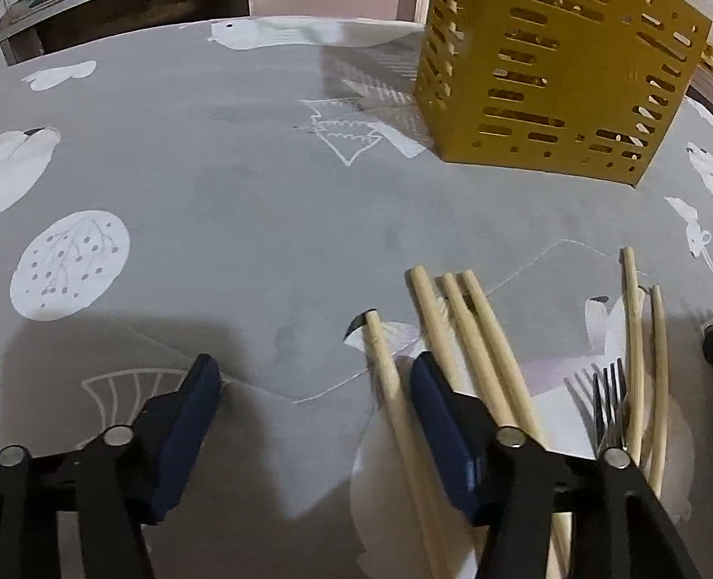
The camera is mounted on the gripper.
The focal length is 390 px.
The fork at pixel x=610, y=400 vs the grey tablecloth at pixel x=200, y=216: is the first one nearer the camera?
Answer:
Yes
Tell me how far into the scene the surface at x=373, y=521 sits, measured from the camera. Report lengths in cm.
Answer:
9.8 cm
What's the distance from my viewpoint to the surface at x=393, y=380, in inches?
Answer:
4.8 in
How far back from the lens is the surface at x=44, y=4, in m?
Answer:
0.443 m
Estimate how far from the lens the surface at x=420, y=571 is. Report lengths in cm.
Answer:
9.0 cm
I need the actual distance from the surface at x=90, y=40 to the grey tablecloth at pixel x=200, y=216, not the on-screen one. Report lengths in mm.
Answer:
870 mm
